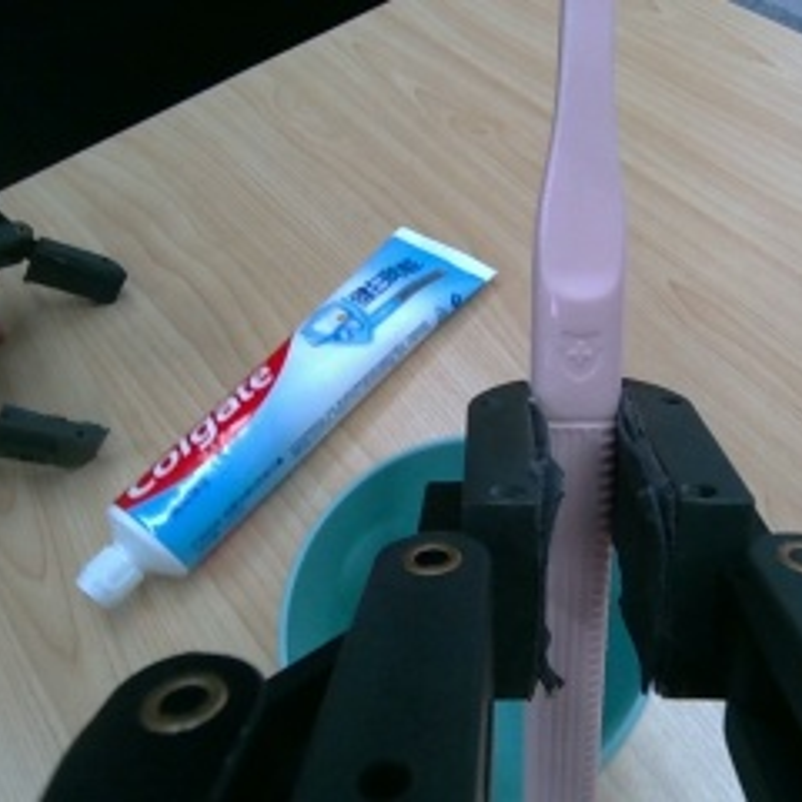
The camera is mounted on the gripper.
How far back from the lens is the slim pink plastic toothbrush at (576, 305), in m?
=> Approximately 0.094 m
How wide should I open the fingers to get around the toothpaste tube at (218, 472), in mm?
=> Approximately 36 mm
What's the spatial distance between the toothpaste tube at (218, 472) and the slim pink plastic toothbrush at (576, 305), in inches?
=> Approximately 8.6 in
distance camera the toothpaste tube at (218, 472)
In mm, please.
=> Approximately 273 mm
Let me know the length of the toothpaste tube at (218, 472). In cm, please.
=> Approximately 21.0 cm
